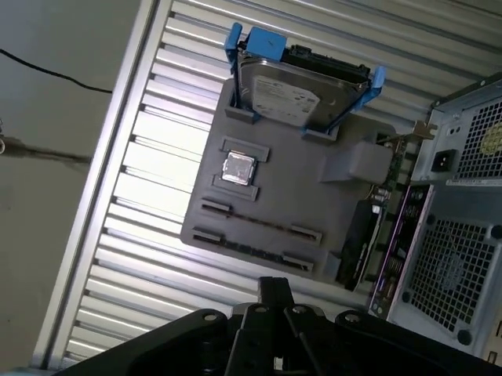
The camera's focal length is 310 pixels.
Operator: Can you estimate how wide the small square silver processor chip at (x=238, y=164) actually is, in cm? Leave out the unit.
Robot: 3
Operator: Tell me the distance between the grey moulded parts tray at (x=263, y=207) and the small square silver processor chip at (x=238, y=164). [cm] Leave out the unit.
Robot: 6
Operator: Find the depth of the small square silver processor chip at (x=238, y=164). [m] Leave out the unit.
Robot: 0.36
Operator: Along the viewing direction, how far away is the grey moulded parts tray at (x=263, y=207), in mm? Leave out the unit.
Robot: 368
